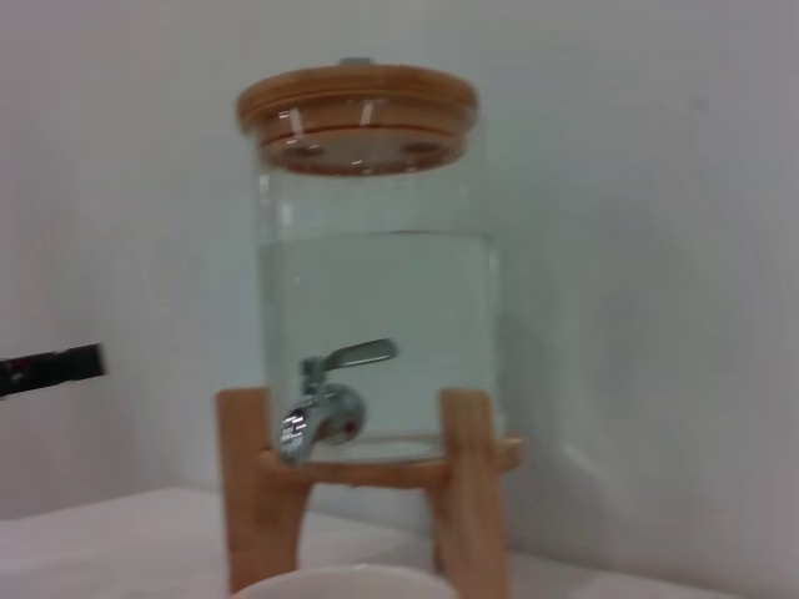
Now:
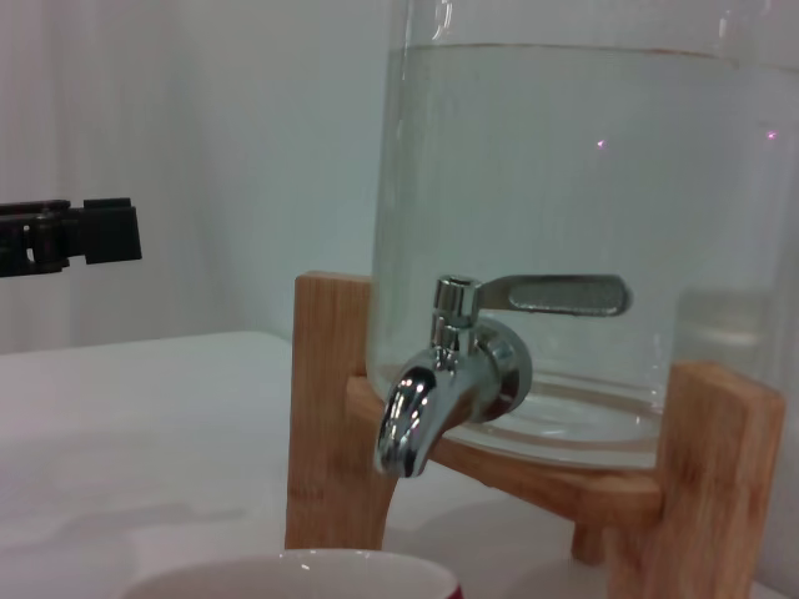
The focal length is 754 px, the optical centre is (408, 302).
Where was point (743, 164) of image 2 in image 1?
[455, 279]
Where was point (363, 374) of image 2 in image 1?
[268, 448]
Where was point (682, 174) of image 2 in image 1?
[424, 288]
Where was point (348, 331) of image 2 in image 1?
[255, 422]
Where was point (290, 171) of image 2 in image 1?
[192, 348]
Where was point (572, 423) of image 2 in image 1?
[394, 438]
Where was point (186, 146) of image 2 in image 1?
[98, 345]
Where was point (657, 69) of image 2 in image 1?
[401, 238]
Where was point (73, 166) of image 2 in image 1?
out of view
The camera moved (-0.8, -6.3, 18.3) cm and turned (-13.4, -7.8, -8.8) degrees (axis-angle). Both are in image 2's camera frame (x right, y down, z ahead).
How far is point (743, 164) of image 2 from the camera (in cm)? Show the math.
Same point in image 1: (455, 279)
Lens distortion: small
Corrected for the turn = (455, 279) rotated by (13.4, 7.8, 8.8) degrees = (580, 112)
Shift in x = 580 − 743 = -163 px
Pixels from centre = 580 − 408 = 172 px
Depth = (focal length × move right − pixels from centre × move ahead) / shift = (754 × (-0.8) − 172 × 18.3) / (-163) = (-603.2 − 3147.6) / (-163) = -3750.8 / (-163) = 23.0 cm
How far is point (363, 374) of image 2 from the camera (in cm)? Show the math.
Same point in image 1: (268, 448)
Lens distortion: small
Corrected for the turn = (268, 448) rotated by (13.4, 7.8, 8.8) degrees = (367, 255)
Shift in y = 255 − 374 = -119 px
Pixels from centre = 255 − 302 = -47 px
Depth = (focal length × move down − pixels from centre × move ahead) / shift = (754 × (-6.3) − (-47) × 18.3) / (-119) = (-4750.2 − (-860.1)) / (-119) = -3890.1 / (-119) = 32.7 cm
